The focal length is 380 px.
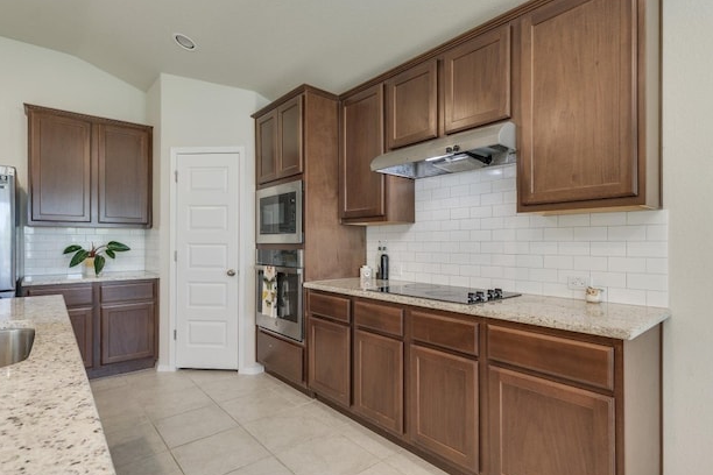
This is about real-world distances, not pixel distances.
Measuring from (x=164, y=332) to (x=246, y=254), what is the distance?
3.57 ft

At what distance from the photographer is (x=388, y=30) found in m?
2.62

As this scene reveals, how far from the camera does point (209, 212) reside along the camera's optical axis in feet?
12.0

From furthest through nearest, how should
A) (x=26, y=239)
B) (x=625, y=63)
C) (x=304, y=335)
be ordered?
(x=26, y=239)
(x=304, y=335)
(x=625, y=63)

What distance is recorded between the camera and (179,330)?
3639mm

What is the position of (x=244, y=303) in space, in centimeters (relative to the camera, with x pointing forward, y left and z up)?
(362, 107, -63)

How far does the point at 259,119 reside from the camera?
3619 mm

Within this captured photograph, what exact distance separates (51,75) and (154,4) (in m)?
1.83

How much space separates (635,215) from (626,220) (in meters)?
0.05

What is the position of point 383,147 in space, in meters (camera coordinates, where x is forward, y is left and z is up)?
(2.78, -0.20, 0.66)

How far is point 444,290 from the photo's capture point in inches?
97.0

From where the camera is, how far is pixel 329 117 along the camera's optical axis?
3.18m

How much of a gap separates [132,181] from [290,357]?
241cm

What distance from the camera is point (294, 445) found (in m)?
2.32

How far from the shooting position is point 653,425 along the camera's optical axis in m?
1.76

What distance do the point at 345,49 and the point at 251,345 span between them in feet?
8.85

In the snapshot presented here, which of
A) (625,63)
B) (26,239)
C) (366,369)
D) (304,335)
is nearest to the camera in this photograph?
(625,63)

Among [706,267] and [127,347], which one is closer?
[706,267]

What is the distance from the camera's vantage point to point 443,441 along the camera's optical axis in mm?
2021

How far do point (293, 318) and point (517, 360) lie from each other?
1.89 meters

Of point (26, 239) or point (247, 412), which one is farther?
point (26, 239)

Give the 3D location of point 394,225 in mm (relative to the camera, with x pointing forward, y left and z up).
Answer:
(3159, -310, 101)
